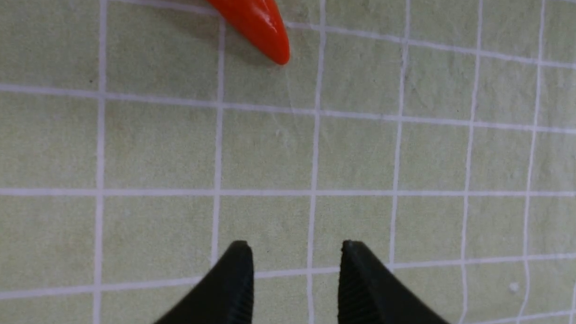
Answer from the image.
(1) Is point (514, 316) set back farther from the camera than point (375, 19)? Write 1 for yes and 0 for no.
Solution: 1
(2) Is point (556, 190) out past 0.53 m from the camera? Write 1 for yes and 0 for no.
Solution: 0
(3) I need to know if point (482, 192) is closer than 0.1 m to the camera. Write 1 for yes and 0 for no.
Solution: 0
